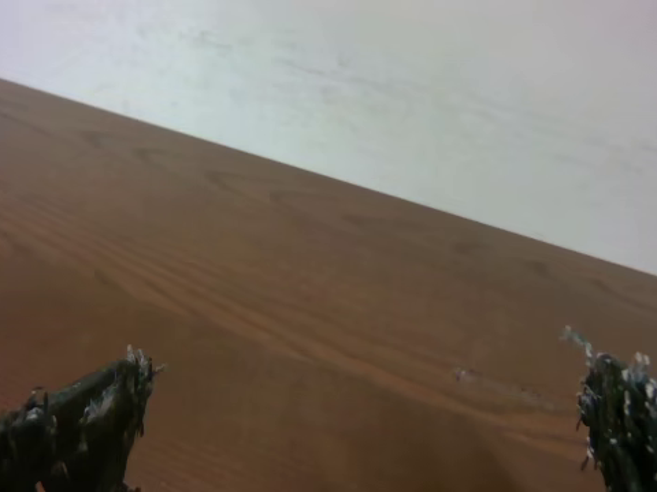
Estimate the distance from the camera to the point at (x=567, y=283). [meters]
Around 0.500 metres.
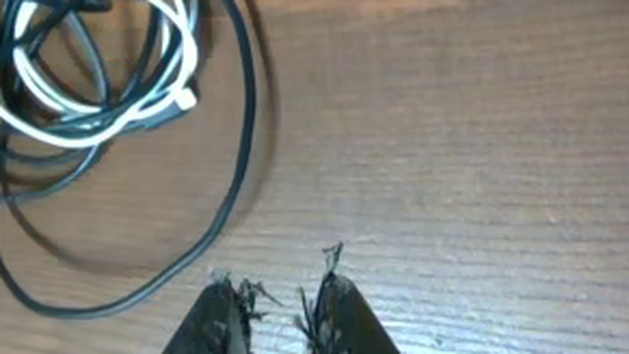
Estimate the distance from the camera to the coil near (x=83, y=14). [meters]
Around 0.330 metres.
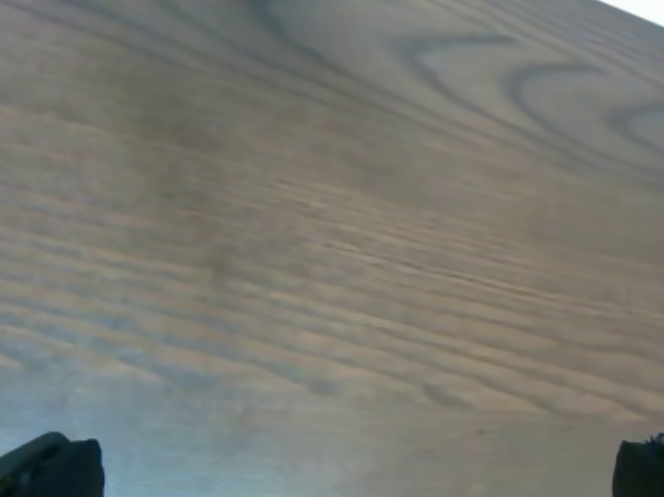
Estimate the distance from the camera to the point at (x=441, y=124). [meters]
Around 0.420 metres.
